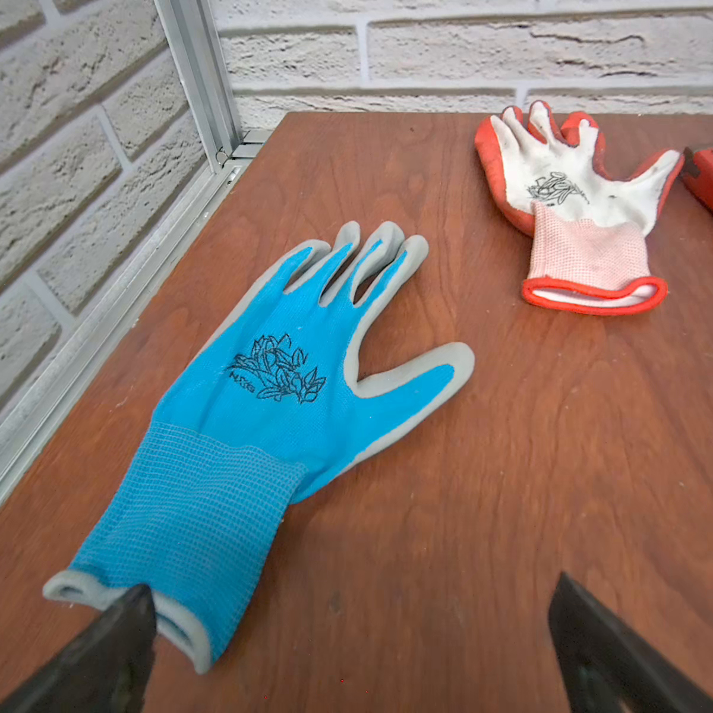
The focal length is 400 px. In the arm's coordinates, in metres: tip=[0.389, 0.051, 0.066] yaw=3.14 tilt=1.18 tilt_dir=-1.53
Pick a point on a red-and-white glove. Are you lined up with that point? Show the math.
Red-and-white glove: at (588, 216)
Where the gripper would land, going straight down: (370, 641)
Gap right in the picture ~ 0.144 m
Gap up in the picture ~ 0.202 m
Picture right, in the arm's axes = (cos(yaw), sin(yaw)) = (cos(3.14), sin(3.14)) = (-1.000, 0.002)
Picture up, in the arm's axes = (-sin(yaw), cos(yaw)) = (-0.002, -1.000)
Move = gap right * picture right + gap up * picture up = 0.144 * (-1.000, 0.002) + 0.202 * (-0.002, -1.000) = (-0.144, -0.202) m
New position = tip + move = (0.389, 0.051) + (-0.144, -0.202) = (0.245, -0.151) m
Distance to move = sqrt((-0.144)**2 + (-0.202)**2) = 0.248 m
Lined up (within 0.02 m)? 0.248 >= 0.02, so no
